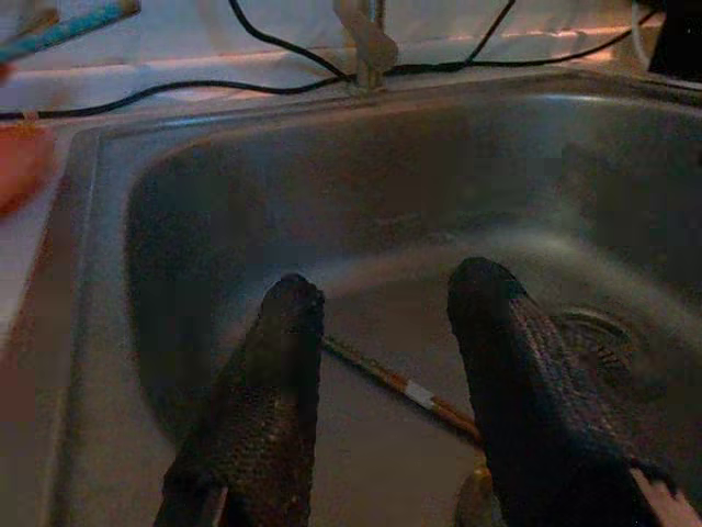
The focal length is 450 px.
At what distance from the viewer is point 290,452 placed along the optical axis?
62 millimetres

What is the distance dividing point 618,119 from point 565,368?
1.546ft

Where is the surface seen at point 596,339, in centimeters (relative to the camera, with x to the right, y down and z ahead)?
(23.6, 6.8, 42.8)

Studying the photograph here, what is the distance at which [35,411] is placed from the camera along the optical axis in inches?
4.80

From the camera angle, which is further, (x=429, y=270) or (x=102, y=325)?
(x=429, y=270)

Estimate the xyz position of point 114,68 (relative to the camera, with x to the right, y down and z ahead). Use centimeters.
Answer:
(-20.8, -17.5, 37.9)

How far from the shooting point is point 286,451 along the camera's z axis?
0.06m

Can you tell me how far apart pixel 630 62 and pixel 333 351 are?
1.611ft

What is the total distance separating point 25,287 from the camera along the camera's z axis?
0.580ft

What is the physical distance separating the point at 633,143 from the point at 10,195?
0.51m

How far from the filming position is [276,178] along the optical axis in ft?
1.26

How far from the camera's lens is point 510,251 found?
510 mm

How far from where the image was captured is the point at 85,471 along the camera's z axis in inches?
4.20

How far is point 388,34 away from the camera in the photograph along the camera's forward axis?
47.4 centimetres

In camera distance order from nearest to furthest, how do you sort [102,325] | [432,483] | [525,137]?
[102,325]
[432,483]
[525,137]

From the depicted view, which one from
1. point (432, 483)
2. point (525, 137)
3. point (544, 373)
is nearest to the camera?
point (544, 373)

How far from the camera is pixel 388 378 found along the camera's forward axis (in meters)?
0.35

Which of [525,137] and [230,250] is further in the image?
[525,137]

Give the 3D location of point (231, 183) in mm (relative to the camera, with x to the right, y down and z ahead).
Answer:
(-99, -70, 360)

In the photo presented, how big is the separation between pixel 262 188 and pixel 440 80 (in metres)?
0.24

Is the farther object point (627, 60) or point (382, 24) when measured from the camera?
point (627, 60)

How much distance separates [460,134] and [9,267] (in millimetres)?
389

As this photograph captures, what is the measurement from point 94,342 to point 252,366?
0.11 meters
